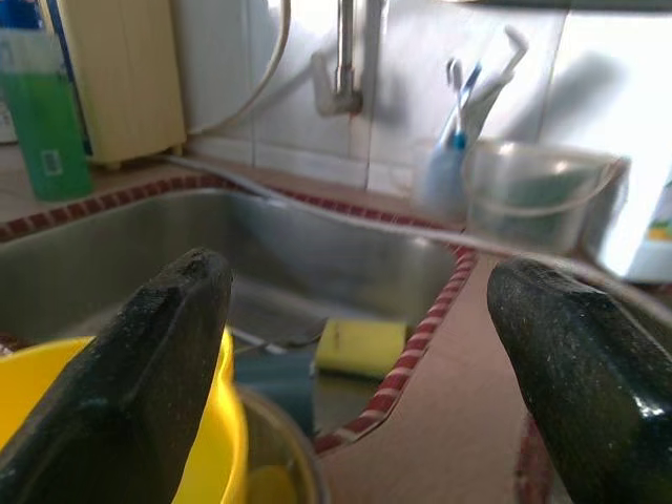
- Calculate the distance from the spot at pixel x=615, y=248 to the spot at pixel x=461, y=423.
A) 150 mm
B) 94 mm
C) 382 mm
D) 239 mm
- D)
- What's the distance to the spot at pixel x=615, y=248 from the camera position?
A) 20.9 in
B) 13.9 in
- B)
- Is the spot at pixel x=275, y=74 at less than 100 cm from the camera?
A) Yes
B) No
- A)
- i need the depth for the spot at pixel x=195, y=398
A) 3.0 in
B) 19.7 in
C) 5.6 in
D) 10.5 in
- A)
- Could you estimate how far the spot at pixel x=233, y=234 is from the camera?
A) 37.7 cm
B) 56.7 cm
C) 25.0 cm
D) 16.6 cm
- B)
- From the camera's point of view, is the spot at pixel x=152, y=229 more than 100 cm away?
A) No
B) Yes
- A)
